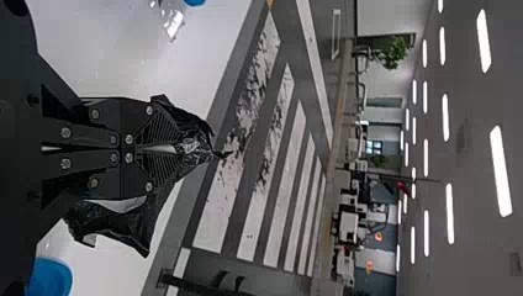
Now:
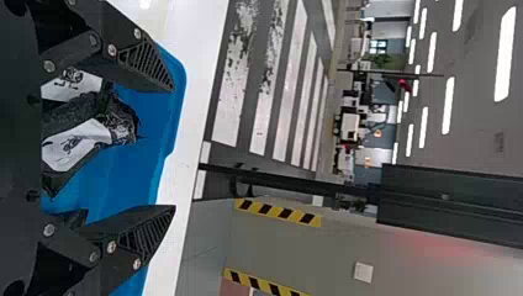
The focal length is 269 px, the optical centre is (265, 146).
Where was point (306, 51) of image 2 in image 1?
[304, 150]
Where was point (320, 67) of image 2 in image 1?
[318, 165]
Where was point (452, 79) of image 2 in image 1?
[449, 186]
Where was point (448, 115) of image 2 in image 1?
[451, 222]
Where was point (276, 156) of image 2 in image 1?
[268, 260]
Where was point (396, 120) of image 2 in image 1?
[397, 220]
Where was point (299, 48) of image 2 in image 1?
[297, 149]
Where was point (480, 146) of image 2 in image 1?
[494, 264]
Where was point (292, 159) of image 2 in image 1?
[286, 264]
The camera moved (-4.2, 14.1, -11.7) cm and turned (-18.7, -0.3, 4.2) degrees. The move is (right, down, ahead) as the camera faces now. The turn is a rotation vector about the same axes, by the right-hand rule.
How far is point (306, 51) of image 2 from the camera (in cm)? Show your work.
In image 1: (304, 150)
Lens distortion: small
Without the rotation = (304, 150) rotated by (18.7, 0.3, -4.2) degrees = (304, 56)
Shift in y = 56 - 51 = 5 px, too small to triangulate
Depth by eye ≈ 422.7 cm
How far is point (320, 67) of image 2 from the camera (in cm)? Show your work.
In image 1: (318, 165)
Lens distortion: small
Without the rotation = (318, 165) rotated by (18.7, 0.3, -4.2) degrees = (319, 71)
Shift in y = 71 - 67 = 4 px, too small to triangulate
Depth by eye ≈ 537.4 cm
